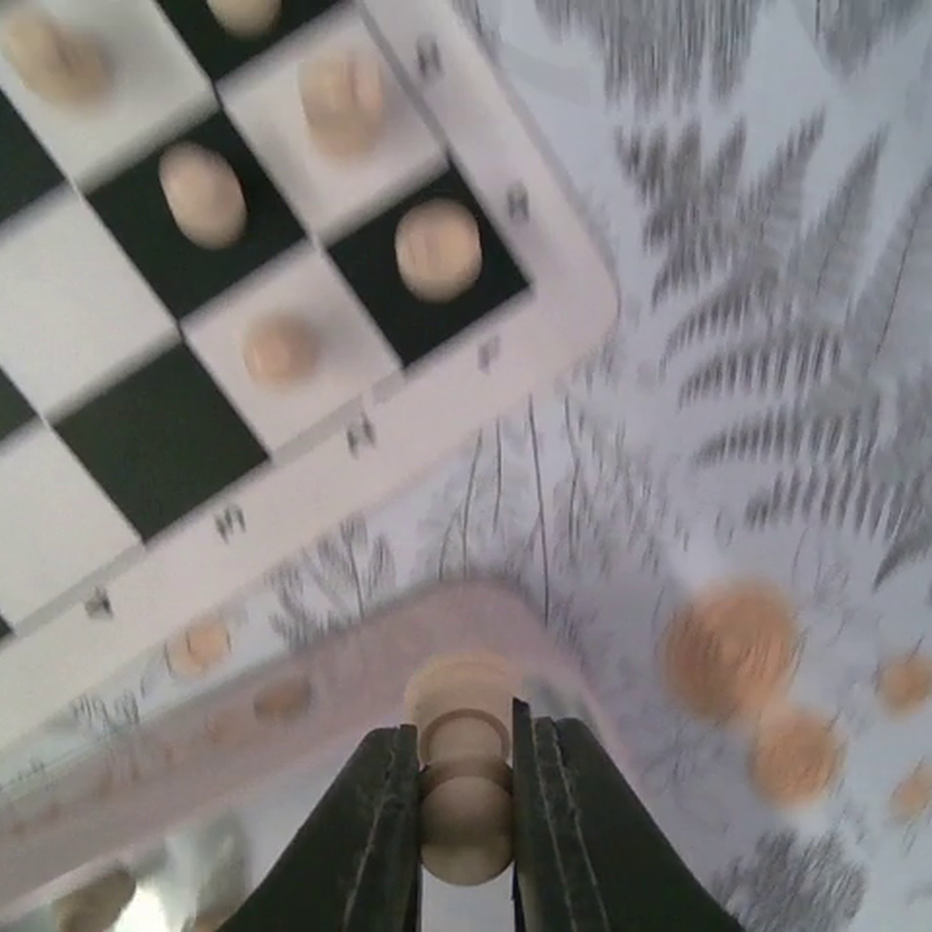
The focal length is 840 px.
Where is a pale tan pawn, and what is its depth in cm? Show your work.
Pixel: (200, 183)
Opposite edges: (169, 207), (238, 182)
Span in pixels = sqrt((238 - 169)^2 + (207 - 182)^2) = 73 px
Physical span: about 1.6 cm
Distance from the camera = focal length * physical span / span in pixels = 840 * 1.6 / 73 = 18.4 cm
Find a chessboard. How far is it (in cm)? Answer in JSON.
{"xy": [113, 266], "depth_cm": 18.5}
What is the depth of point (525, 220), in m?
0.197
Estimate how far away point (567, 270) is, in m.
0.201
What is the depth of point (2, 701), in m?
0.200
